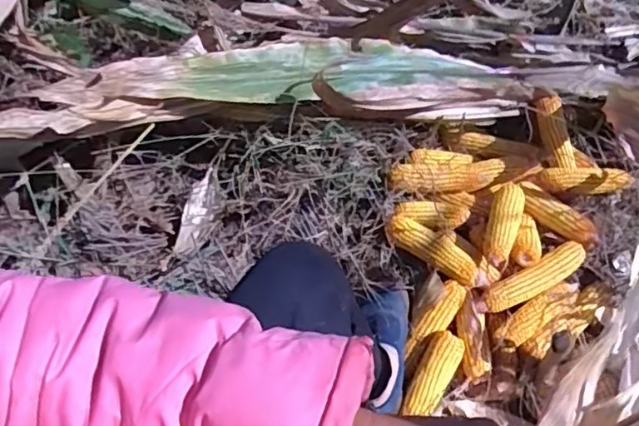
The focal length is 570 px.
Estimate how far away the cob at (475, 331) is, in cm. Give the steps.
Endpoints: (466, 292), (480, 380)
Real size ≈ 14.8 cm
Size in pixels = √((480 − 466)² + (380 − 292)²) = 89 px
Distance from the camera = focal length × real size ÷ size in pixels = 570 × 14.8 ÷ 89 = 94.8 cm
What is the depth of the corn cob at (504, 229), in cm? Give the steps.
Endpoints: (514, 183), (492, 265)
Real size ≈ 14.6 cm
Size in pixels = √((514 − 492)² + (265 − 183)²) = 85 px
Distance from the camera = focal length × real size ÷ size in pixels = 570 × 14.6 ÷ 85 = 97.9 cm
